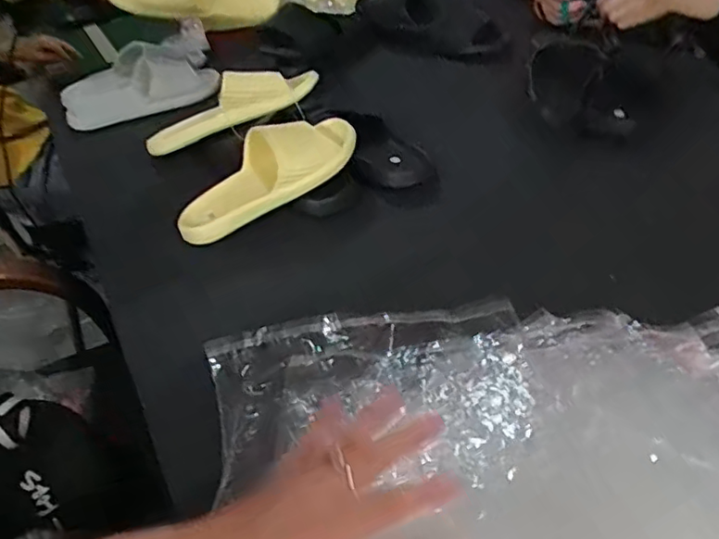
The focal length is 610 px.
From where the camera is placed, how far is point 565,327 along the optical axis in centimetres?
52.7

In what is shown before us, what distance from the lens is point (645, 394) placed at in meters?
0.465

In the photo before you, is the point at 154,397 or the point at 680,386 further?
the point at 154,397

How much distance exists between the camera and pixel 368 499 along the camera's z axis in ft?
1.115

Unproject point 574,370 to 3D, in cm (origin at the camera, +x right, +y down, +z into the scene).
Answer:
(17.6, 8.3, 49.4)

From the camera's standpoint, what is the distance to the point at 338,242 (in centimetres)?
81.3

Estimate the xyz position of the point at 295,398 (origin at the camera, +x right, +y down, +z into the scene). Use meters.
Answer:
(-0.057, 0.113, 0.532)

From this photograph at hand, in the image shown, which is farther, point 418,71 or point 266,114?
point 418,71

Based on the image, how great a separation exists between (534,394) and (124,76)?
0.943 meters

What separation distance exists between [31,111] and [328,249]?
0.998m

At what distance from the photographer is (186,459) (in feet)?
2.156

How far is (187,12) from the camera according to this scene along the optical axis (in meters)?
0.958

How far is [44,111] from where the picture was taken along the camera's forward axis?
1423 mm

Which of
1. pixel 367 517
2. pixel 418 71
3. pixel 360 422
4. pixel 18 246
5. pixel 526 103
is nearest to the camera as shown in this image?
pixel 367 517

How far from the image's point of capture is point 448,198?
0.849 meters

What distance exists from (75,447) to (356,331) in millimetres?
516

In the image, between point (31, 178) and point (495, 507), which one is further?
point (31, 178)

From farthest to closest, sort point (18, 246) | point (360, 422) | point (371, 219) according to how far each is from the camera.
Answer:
1. point (18, 246)
2. point (371, 219)
3. point (360, 422)

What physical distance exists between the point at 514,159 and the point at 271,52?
498 millimetres

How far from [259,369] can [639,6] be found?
31.76 inches

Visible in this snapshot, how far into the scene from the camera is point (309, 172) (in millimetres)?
753

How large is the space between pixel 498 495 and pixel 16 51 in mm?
1637

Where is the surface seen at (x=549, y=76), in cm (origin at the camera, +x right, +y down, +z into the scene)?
(29.2, -29.6, 93.0)
